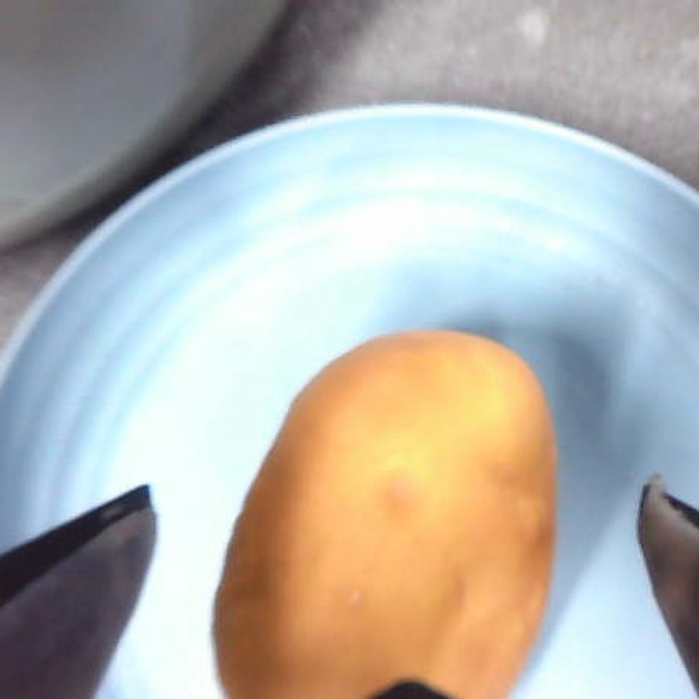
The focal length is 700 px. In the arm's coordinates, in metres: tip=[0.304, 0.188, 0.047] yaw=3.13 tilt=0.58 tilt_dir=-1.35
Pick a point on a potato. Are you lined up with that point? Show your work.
Potato: pixel (395, 528)
Going straight down, the gripper lands at: (398, 503)
Error right in the picture ≈ 0.002 m
Error up in the picture ≈ -0.004 m
Picture right, in the arm's axes = (cos(yaw), sin(yaw)) = (cos(3.13), sin(3.13)) = (-1.000, 0.012)
Picture up, in the arm's axes = (-sin(yaw), cos(yaw)) = (-0.012, -1.000)
Move = error right · picture right + error up · picture up = 0.002 · (-1.000, 0.012) + (-0.004) · (-0.012, -1.000) = (-0.002, 0.004) m
Goal = tip + move = (0.304, 0.188) + (-0.002, 0.004) = (0.302, 0.192) m
Length of the move = √((-0.002)² + 0.004²) = 0.004 m
Lined up (within 0.02 m)? 0.004 < 0.02, so yes
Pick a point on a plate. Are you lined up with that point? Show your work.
Plate: pixel (358, 217)
Going straight down, the gripper lands at: (398, 503)
Error right in the picture ≈ -0.014 m
Error up in the picture ≈ 0.069 m
Picture right, in the arm's axes = (cos(yaw), sin(yaw)) = (cos(3.13), sin(3.13)) = (-1.000, 0.012)
Picture up, in the arm's axes = (-sin(yaw), cos(yaw)) = (-0.012, -1.000)
Move = error right · picture right + error up · picture up = -0.014 · (-1.000, 0.012) + 0.069 · (-0.012, -1.000) = (0.013, -0.069) m
Goal = tip + move = (0.304, 0.188) + (0.013, -0.069) = (0.317, 0.119) m
Length of the move = √(0.013² + (-0.069)²) = 0.070 m
Lined up (within 0.02 m)? 0.070 ≥ 0.02, so no
